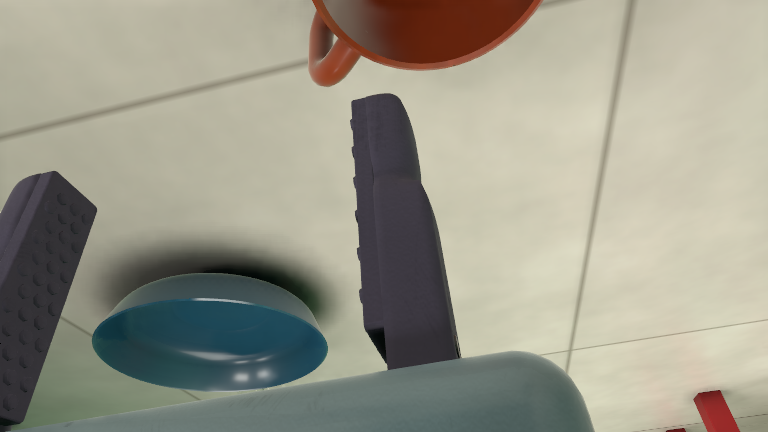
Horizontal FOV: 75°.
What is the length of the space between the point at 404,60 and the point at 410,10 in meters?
0.034

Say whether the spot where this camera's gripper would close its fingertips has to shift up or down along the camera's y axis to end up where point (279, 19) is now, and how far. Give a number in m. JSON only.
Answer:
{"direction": "up", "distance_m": 0.081}

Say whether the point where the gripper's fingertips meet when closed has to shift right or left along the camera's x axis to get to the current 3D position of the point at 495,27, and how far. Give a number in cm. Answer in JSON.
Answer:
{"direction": "right", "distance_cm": 4.6}

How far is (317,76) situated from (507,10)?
0.076 m

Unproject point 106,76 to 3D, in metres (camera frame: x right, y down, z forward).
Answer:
(-0.154, -0.077, 0.279)

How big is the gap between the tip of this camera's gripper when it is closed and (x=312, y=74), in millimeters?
97

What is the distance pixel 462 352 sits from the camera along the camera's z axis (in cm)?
62.7

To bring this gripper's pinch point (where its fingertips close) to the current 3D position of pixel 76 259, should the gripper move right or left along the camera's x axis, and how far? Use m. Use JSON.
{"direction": "left", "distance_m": 0.068}

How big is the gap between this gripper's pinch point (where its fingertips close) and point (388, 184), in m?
0.029

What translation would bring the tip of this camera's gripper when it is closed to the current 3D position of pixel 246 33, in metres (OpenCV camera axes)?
(-0.066, -0.075, 0.148)

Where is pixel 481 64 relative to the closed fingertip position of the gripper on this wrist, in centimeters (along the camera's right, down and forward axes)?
(6.3, -6.7, 17.4)

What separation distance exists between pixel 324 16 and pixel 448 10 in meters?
0.059

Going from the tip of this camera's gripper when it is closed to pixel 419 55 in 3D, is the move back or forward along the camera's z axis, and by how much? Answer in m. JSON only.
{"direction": "forward", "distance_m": 0.067}

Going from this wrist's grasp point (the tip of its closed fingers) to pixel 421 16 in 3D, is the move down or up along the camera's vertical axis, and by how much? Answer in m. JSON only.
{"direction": "up", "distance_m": 0.058}

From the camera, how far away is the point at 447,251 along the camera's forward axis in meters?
0.444

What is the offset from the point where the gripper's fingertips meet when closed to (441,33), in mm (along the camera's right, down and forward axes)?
(28, -49, 74)

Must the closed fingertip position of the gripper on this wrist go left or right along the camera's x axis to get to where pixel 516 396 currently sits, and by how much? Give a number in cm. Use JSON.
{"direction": "right", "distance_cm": 2.0}

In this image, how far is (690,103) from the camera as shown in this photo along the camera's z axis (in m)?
0.327

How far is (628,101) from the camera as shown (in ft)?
1.057

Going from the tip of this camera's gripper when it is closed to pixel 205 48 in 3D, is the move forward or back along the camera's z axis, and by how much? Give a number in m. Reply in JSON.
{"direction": "forward", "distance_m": 0.153}
